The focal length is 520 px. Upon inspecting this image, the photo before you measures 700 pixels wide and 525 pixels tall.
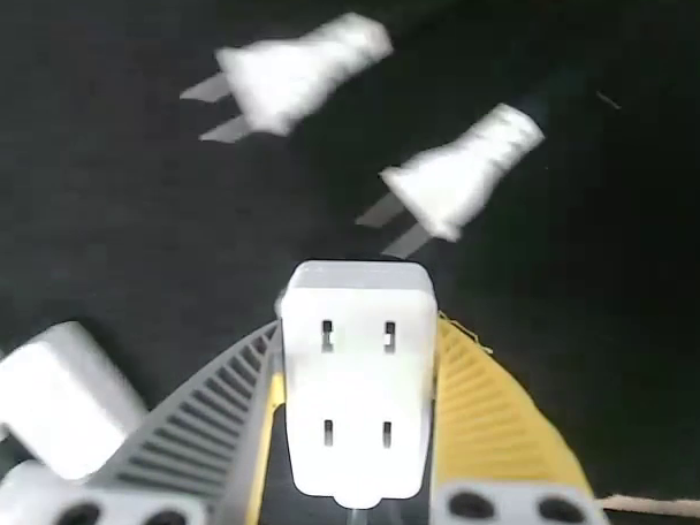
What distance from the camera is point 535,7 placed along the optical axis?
149 millimetres

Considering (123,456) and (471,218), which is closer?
(123,456)

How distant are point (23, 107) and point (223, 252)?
0.259ft

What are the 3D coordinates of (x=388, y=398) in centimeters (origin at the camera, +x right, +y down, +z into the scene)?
(0.9, 3.2, 12.3)

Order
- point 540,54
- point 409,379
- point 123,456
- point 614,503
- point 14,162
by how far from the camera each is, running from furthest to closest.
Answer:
point 614,503 → point 14,162 → point 540,54 → point 409,379 → point 123,456

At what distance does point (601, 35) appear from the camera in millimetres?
150

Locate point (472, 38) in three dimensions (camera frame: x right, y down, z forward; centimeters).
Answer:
(3.5, -6.5, 15.2)

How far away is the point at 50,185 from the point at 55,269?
0.101ft

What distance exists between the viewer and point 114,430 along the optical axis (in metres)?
0.185

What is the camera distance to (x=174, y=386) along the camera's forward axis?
0.653ft

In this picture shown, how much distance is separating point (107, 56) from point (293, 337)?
0.110 metres

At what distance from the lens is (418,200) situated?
0.167 meters

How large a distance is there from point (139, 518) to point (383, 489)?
0.076m

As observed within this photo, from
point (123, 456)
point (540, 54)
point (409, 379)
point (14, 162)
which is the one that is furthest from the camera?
point (14, 162)

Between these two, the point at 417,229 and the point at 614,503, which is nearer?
the point at 417,229

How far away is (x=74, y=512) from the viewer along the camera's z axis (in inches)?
2.71

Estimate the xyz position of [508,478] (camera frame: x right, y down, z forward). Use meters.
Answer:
(0.024, 0.032, 0.080)

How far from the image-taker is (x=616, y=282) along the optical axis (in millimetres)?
174

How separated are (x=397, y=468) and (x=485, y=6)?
12.7cm

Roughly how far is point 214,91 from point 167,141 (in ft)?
0.075

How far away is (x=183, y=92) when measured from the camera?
0.531 ft

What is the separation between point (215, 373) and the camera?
10.5 centimetres

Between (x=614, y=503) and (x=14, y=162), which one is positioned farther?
(x=614, y=503)
